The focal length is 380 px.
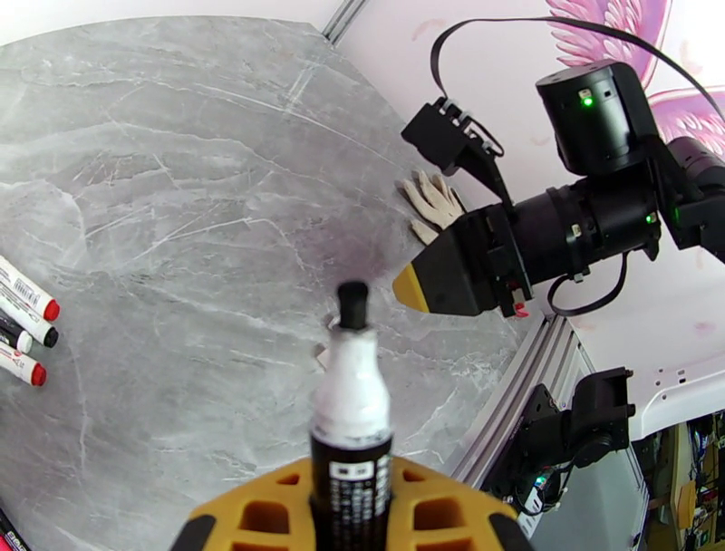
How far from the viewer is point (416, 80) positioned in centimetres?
62.6

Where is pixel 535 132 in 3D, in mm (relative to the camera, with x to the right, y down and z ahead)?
(303, -255, 542)

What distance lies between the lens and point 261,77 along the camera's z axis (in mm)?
451

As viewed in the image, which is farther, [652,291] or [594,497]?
[652,291]

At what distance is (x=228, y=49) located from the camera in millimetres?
445

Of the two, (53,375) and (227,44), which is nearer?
(53,375)

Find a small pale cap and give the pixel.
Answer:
(322,354)

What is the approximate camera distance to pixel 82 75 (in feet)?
0.939

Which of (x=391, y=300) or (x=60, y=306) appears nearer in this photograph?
(x=60, y=306)

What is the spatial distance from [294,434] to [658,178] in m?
0.309

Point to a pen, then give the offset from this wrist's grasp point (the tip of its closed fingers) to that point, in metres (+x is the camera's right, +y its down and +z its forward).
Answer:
(352, 425), offset (-0.003, -0.026, -0.032)

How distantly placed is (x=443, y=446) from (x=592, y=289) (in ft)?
1.443

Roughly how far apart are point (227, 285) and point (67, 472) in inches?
7.69

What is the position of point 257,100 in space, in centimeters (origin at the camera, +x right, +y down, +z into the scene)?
(-12.1, -23.1, 42.2)

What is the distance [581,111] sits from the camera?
0.167 meters

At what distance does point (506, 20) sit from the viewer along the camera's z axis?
48.9cm

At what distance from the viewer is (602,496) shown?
0.450m

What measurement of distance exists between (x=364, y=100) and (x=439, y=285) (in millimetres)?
446

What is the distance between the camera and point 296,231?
0.360 metres
